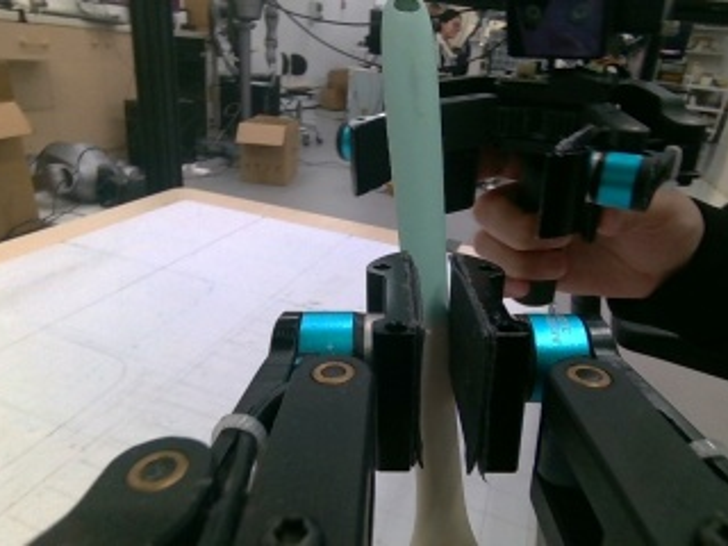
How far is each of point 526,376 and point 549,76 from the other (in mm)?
156

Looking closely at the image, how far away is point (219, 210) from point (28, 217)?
6.188 feet

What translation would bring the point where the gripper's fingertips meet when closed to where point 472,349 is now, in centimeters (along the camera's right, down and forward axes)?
(0.4, 0.5, -3.0)

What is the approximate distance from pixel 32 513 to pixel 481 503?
0.746ft

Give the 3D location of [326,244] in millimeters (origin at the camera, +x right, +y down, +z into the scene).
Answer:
(-44, -34, 596)

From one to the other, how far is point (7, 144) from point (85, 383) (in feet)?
6.85

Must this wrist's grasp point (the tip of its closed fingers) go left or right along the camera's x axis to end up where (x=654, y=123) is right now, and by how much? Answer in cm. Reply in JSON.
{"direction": "right", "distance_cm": 8.7}

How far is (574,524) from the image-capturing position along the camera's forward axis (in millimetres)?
66

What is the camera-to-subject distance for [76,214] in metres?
2.26

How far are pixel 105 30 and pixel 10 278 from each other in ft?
9.84

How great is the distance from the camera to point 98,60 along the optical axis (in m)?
2.84

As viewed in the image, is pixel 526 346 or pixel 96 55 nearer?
pixel 526 346

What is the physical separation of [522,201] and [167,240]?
452 millimetres

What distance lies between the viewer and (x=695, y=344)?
270 millimetres

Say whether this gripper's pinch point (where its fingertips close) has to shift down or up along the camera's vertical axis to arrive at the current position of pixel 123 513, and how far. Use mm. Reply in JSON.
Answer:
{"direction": "down", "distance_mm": 17}

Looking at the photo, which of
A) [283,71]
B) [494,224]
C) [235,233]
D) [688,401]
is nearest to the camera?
[494,224]

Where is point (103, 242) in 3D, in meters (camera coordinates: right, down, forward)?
(-0.282, -0.033, 0.544)

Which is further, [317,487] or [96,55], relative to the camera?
[96,55]

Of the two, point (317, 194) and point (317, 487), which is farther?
point (317, 194)

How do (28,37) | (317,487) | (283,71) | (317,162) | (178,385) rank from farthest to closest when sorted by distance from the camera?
1. (283,71)
2. (317,162)
3. (28,37)
4. (178,385)
5. (317,487)

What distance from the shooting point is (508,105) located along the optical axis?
0.617 ft

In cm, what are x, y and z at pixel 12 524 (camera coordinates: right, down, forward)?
(-16.7, 12.0, 24.0)

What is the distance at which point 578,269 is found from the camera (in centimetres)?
24.3

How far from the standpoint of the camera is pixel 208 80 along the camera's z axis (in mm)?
3753

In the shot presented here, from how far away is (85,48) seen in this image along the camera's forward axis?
2743 mm

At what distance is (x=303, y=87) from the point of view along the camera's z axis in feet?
14.87

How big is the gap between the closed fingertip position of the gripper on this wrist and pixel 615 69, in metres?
0.15
